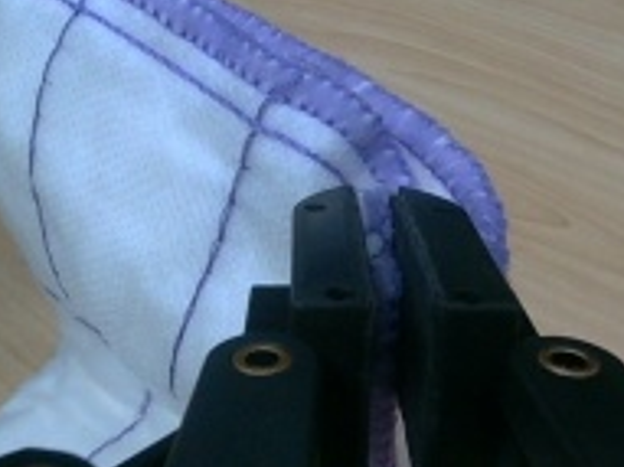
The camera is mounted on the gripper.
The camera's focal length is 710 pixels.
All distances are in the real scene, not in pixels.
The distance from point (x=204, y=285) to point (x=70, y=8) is 2 inches.
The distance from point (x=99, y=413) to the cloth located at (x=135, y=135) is 5 inches.
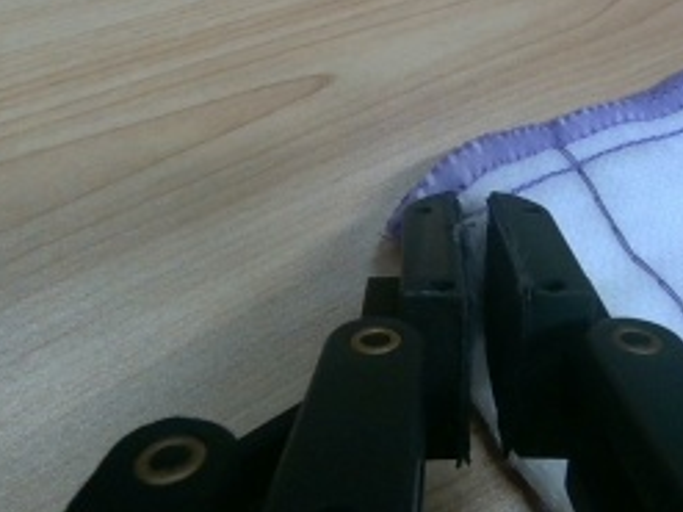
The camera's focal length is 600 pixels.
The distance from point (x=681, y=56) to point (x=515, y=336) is 4 inches.
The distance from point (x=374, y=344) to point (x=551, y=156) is 2 inches.
